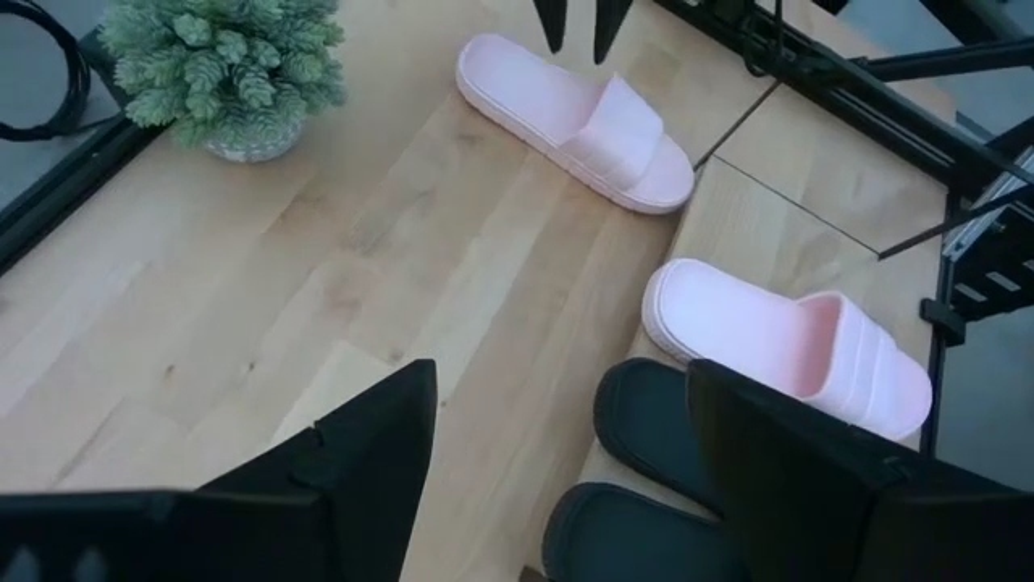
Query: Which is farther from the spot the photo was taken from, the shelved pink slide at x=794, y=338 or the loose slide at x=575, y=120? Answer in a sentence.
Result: From the camera's viewpoint, the farther of the shelved pink slide at x=794, y=338 and the loose slide at x=575, y=120 is the loose slide.
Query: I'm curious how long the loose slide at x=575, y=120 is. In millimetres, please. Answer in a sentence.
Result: From one end to the other, the loose slide at x=575, y=120 is roughly 254 mm.
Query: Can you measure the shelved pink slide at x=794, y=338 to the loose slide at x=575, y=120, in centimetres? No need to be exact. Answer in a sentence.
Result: From the shelved pink slide at x=794, y=338 to the loose slide at x=575, y=120 it is 27 cm.
